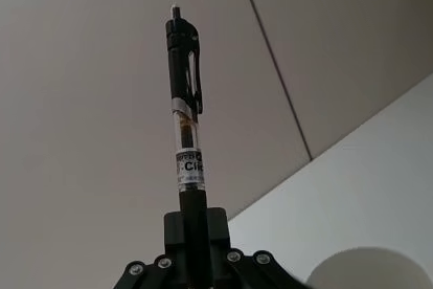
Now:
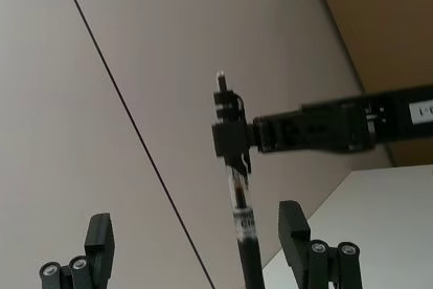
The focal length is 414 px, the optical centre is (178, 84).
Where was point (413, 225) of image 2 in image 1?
out of view
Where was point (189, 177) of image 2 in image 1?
[292, 30]
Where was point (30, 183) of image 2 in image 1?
[138, 22]
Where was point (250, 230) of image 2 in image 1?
moved
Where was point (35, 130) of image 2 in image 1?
out of view
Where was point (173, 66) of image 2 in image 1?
out of view
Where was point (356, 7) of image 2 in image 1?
out of view
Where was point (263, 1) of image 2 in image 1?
out of view
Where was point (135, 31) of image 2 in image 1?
out of view
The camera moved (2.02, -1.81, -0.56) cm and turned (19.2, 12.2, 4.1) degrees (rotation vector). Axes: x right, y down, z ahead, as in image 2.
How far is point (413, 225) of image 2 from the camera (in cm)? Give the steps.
Same point in image 1: out of view, so can't triangulate
Depth by eye: about 59.2 cm
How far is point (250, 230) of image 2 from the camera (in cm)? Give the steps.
Same point in image 1: it moved, so can't triangulate
Depth by eye: about 23.1 cm
